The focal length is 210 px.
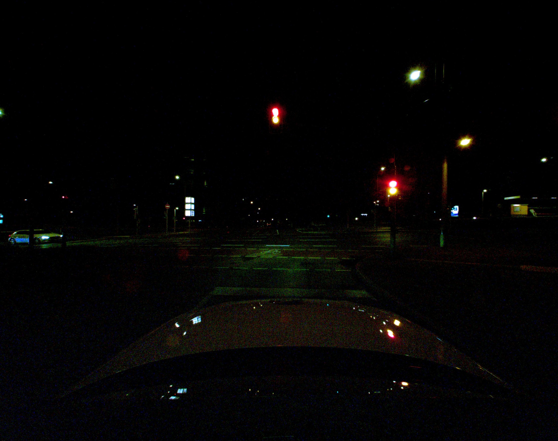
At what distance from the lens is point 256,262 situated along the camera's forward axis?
7.88m

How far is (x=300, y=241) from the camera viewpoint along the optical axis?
15700mm

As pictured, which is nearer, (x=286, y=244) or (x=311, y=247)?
(x=311, y=247)

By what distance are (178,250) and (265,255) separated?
5036mm

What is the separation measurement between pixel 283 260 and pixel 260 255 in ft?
4.67

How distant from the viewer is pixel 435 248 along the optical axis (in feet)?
34.8

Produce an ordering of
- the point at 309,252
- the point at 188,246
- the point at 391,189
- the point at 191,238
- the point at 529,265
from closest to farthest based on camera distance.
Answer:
the point at 529,265
the point at 391,189
the point at 309,252
the point at 188,246
the point at 191,238

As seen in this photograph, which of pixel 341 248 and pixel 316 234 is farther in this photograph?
pixel 316 234

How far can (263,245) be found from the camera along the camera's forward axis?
43.5 feet

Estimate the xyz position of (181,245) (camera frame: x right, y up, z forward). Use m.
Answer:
(-6.68, -1.72, 13.72)

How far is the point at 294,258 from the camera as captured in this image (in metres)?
8.73

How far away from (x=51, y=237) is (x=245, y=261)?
25.1m

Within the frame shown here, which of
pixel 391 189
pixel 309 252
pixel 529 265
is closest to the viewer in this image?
pixel 529 265

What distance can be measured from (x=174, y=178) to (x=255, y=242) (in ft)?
181

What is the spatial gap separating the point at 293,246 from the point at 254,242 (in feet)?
11.3

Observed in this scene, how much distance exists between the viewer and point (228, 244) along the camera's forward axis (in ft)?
46.1

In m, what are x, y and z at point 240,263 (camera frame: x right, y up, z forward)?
(-1.57, -1.60, 7.67)

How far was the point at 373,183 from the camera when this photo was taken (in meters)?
48.2

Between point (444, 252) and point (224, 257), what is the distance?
9.58m

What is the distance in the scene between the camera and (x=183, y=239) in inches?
781

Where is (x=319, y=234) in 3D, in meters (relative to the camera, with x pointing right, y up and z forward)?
(3.71, -1.56, 21.37)

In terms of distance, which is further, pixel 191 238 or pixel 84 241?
pixel 84 241

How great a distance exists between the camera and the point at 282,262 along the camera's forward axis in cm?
790
